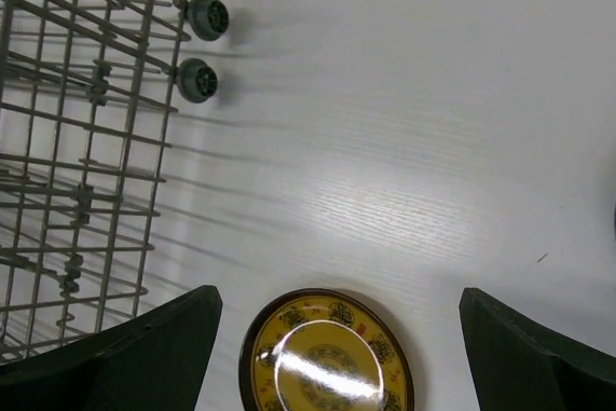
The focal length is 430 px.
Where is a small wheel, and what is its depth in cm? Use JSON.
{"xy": [195, 79], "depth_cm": 34.4}
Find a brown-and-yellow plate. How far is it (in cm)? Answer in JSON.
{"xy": [327, 381], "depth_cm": 33.2}
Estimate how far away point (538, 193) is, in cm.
27.2
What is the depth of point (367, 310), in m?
0.30
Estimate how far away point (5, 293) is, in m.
0.51
